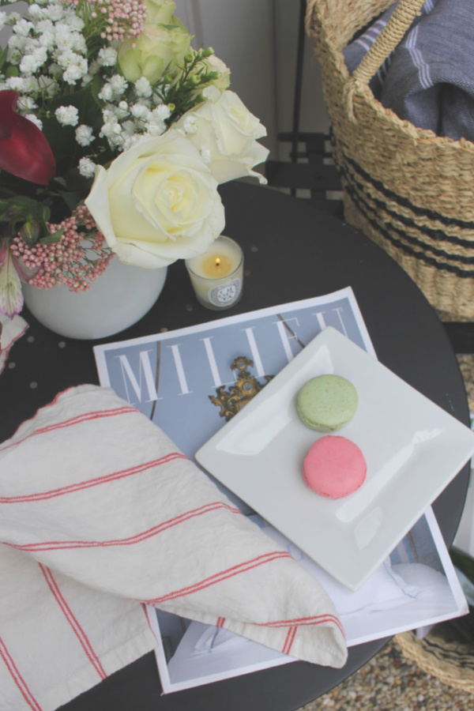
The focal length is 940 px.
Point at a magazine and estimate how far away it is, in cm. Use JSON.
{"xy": [201, 411], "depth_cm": 70.3}
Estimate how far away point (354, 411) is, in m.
0.679
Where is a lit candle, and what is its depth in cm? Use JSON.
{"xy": [217, 274], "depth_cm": 72.4}
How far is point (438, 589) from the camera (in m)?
0.635
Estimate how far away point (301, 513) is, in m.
0.655
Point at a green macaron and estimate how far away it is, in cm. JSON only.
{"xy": [327, 402], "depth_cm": 67.5}
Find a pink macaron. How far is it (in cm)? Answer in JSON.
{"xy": [334, 467], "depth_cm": 64.9}
